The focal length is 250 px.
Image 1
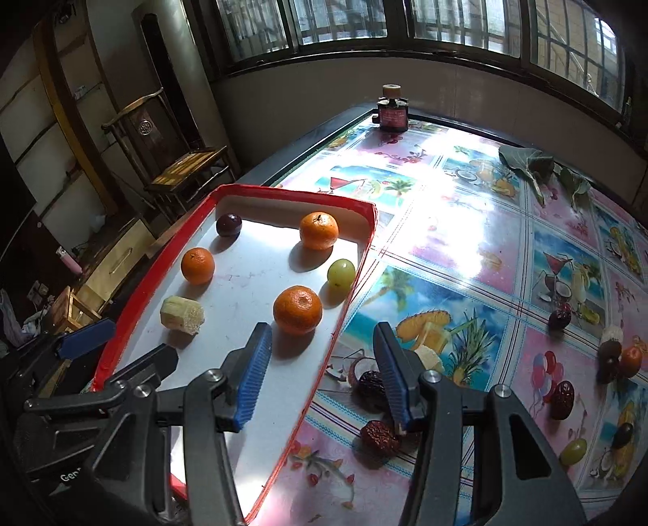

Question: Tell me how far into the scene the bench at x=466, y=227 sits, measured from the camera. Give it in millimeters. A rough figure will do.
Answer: It's roughly 237 millimetres from the lens.

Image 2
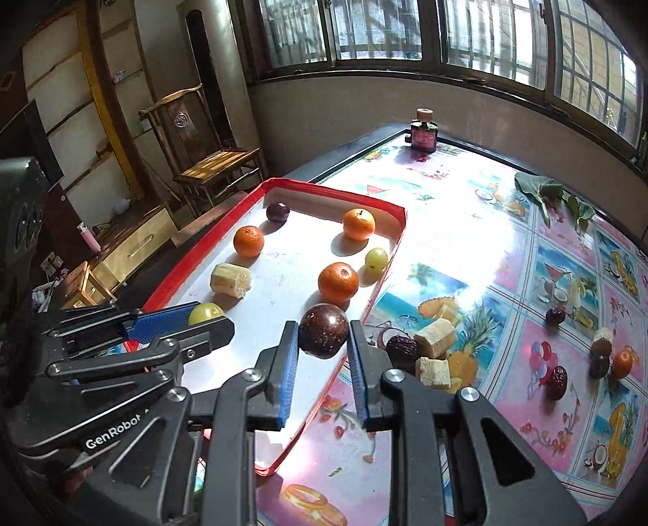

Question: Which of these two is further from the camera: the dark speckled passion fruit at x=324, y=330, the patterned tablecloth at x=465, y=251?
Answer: The patterned tablecloth, I'd say.

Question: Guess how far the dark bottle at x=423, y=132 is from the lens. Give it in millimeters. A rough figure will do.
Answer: 419 millimetres or so.

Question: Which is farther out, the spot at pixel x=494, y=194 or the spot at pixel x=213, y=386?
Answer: The spot at pixel x=494, y=194 is the farther one.

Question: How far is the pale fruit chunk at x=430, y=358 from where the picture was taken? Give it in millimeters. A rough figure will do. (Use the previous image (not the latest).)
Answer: Looks like 144 millimetres.

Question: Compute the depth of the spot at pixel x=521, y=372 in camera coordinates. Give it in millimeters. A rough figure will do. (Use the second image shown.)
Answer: Looks like 154 millimetres.

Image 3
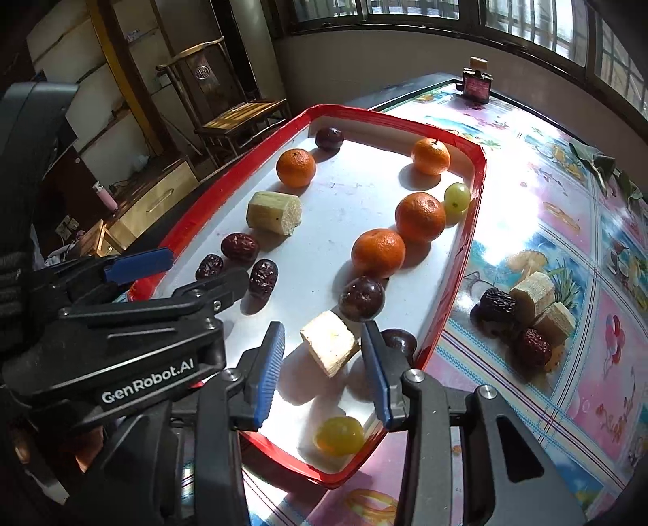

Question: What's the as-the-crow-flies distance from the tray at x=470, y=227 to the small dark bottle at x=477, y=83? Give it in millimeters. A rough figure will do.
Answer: Roughly 386 millimetres in a straight line.

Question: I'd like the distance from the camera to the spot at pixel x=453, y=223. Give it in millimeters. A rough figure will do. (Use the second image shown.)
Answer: It's 293 millimetres away.

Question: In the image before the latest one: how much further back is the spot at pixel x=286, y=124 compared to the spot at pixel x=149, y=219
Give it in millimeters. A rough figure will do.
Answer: The spot at pixel x=286, y=124 is farther by 272 millimetres.

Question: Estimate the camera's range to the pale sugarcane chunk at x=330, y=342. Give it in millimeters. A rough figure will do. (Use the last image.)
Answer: Roughly 118 millimetres.

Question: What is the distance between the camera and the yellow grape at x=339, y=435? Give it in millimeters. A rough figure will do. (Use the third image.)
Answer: It's 100 millimetres away.

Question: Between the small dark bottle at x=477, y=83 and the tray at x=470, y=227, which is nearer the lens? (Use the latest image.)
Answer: The tray is in front.

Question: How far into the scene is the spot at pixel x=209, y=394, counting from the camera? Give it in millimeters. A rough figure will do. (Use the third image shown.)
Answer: Looks like 64 millimetres.

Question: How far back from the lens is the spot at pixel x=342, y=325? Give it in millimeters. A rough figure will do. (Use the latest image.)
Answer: It's 124 millimetres away.

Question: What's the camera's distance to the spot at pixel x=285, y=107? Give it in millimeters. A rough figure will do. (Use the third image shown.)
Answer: The depth is 1227 millimetres.

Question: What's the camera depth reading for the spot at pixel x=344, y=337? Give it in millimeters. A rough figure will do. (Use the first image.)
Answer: It's roughly 191 millimetres from the lens.

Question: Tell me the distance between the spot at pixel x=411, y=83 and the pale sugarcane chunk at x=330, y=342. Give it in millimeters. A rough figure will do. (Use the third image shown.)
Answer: Roughly 521 millimetres.

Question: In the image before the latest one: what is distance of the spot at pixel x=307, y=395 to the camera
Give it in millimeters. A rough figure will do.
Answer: Close to 179 millimetres.

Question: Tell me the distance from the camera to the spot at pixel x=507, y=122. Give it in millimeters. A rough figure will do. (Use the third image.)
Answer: Estimated at 275 millimetres.

